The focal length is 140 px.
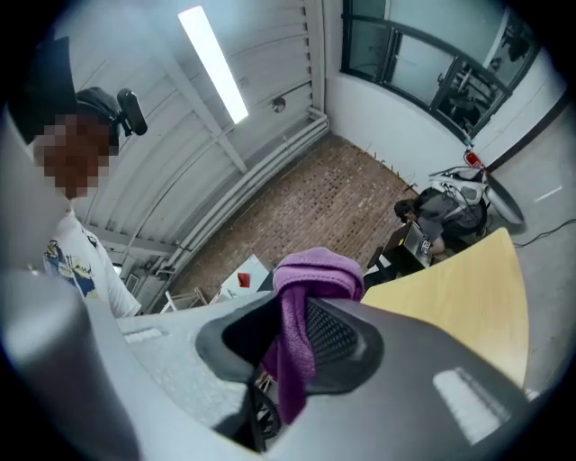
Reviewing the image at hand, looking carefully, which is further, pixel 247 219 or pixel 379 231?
pixel 247 219

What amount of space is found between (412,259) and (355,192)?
1272 mm

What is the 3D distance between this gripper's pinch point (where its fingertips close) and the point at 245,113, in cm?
168.1

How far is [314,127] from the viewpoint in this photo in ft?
6.647

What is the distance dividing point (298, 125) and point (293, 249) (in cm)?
225.1

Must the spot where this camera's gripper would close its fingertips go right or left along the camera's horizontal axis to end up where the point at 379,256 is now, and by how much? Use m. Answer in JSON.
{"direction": "right", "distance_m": 0.718}

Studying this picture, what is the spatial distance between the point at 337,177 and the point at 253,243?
5.560 feet

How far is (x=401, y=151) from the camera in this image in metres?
1.578

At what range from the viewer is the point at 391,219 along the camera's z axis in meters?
1.797

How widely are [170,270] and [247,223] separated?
1.599 metres

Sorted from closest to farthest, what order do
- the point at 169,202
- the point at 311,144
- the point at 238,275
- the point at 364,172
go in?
the point at 238,275 → the point at 169,202 → the point at 364,172 → the point at 311,144

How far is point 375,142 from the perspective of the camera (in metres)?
1.839

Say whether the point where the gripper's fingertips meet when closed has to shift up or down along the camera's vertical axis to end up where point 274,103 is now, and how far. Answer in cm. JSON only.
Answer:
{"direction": "up", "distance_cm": 151.6}

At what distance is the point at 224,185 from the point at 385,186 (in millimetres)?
2664

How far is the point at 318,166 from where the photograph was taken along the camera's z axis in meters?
2.185

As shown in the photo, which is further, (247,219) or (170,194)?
(247,219)

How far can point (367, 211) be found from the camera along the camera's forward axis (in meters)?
1.882

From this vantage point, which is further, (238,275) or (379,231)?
(379,231)

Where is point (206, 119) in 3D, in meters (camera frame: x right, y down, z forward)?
(-0.855, -1.117, 1.032)

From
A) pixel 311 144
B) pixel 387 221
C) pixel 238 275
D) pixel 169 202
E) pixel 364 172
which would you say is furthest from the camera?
pixel 311 144

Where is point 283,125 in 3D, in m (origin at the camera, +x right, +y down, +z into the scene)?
(-0.113, -1.771, 2.005)

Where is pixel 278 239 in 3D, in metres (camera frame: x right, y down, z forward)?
(-0.175, 0.150, 1.982)

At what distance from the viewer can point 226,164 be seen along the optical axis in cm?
181.5

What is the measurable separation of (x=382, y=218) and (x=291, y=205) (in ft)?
4.611

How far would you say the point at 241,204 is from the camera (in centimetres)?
220.4

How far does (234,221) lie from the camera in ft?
7.067

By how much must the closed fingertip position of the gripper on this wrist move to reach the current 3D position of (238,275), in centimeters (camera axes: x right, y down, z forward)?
(-52.4, 43.3, 120.4)
